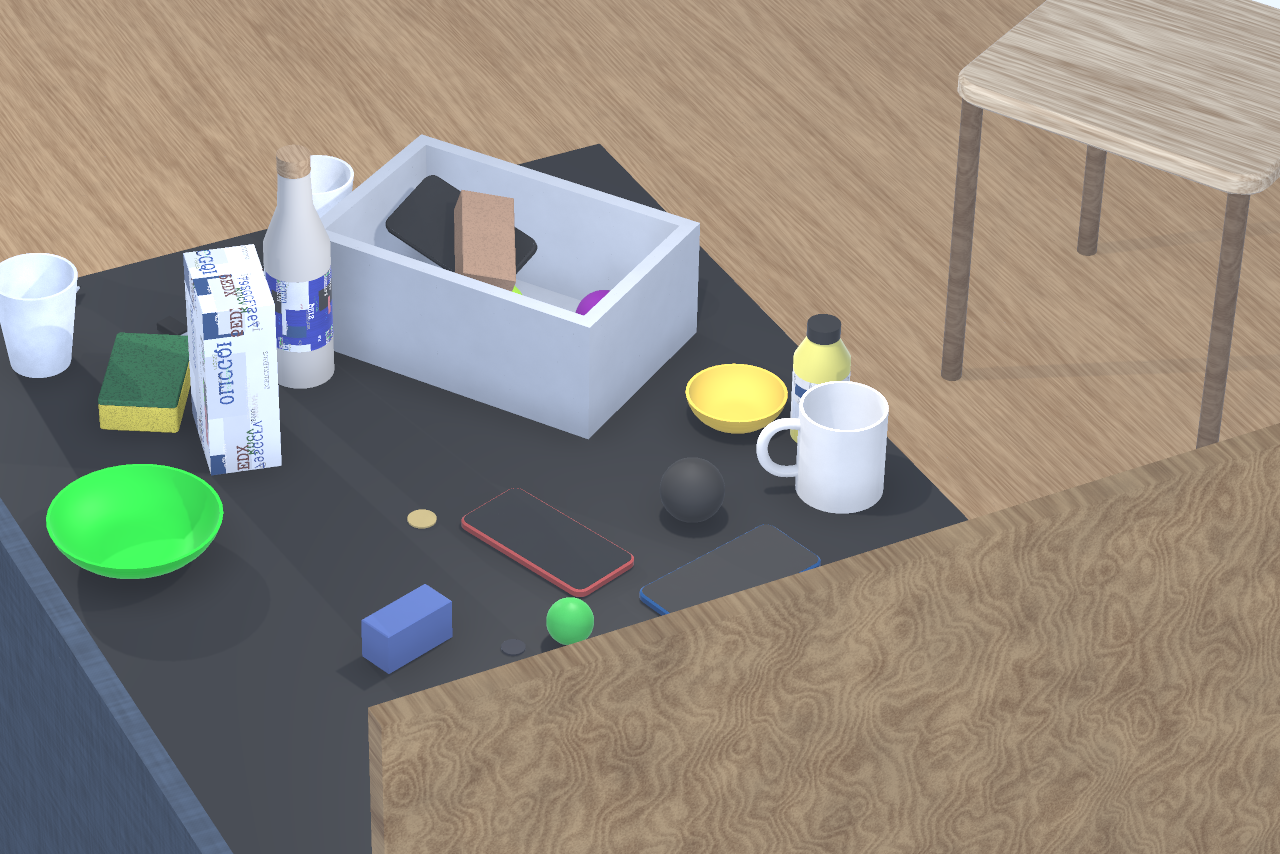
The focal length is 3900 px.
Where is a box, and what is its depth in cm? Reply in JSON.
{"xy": [485, 238], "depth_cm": 352.6}
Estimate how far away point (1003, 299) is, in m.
5.40
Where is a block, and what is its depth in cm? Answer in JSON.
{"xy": [406, 628], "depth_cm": 319.4}
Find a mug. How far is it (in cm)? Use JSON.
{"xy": [835, 447], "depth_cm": 335.7}
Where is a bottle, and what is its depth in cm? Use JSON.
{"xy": [299, 276], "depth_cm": 346.6}
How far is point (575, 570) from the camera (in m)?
3.31
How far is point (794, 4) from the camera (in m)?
6.06
